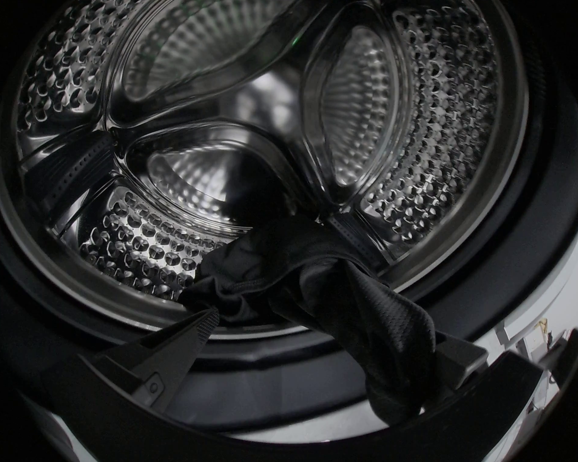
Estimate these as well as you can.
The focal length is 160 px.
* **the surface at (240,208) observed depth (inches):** 12
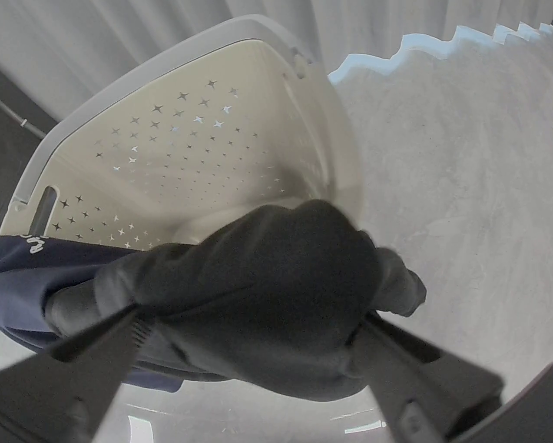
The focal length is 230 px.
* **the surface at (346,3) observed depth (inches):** 16
